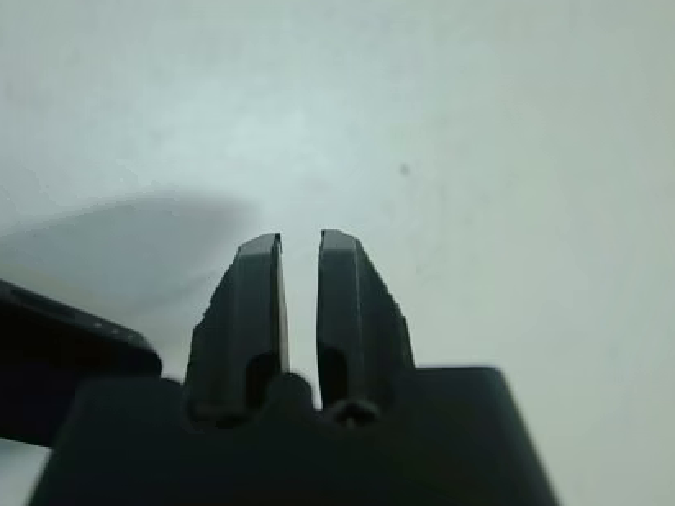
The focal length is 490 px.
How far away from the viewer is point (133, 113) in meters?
0.110

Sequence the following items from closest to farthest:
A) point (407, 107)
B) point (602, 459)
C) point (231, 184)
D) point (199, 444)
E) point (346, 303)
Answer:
1. point (199, 444)
2. point (346, 303)
3. point (231, 184)
4. point (407, 107)
5. point (602, 459)

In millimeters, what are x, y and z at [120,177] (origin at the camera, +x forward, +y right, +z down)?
(112, -51, -18)

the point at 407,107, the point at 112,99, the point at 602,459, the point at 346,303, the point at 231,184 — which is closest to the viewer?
the point at 346,303

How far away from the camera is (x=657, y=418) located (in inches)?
13.76

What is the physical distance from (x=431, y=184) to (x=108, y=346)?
4.51 inches

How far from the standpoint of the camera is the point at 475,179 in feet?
0.599

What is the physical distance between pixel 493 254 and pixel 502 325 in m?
0.036

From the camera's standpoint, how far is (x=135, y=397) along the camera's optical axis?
5.8 centimetres

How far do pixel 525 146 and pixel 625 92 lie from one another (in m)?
0.067

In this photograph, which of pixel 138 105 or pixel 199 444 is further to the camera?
pixel 138 105

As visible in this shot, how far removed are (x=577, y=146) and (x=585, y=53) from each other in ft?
0.120

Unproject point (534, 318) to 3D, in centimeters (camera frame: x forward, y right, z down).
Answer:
(22.8, 9.0, 3.0)

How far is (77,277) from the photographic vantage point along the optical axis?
0.368ft

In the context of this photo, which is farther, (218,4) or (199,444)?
(218,4)

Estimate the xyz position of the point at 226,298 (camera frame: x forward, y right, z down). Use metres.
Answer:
(0.086, -0.020, 0.008)

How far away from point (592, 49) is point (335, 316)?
18.2cm

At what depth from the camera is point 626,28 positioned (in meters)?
0.211

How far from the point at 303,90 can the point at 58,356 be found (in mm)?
91

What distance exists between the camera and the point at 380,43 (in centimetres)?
14.4

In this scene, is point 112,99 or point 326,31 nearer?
point 112,99

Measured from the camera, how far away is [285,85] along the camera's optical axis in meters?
0.130

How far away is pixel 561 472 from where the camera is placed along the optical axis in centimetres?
28.6
